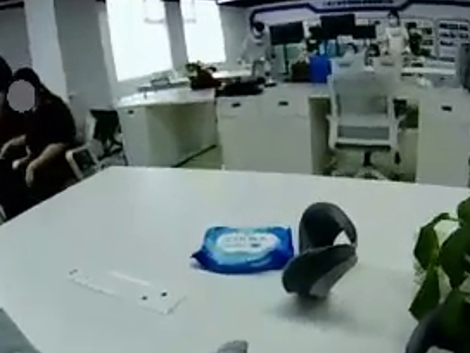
Horizontally speaking, is the dark headset seen at (322, 250) between the blue wipes pack seen at (241, 248) and the right edge of the image? Answer in JSON.
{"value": "yes"}
After a horizontal flip of the picture, which one should I tell a viewer is the leftmost, the thin white strip seen at (123, 282) or the dark headset seen at (322, 250)? Answer in JSON.
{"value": "the dark headset"}
After turning the image 90 degrees clockwise, is the thin white strip seen at (123, 282) below or above the blue wipes pack seen at (241, 248)? Answer in JSON.
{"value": "above"}
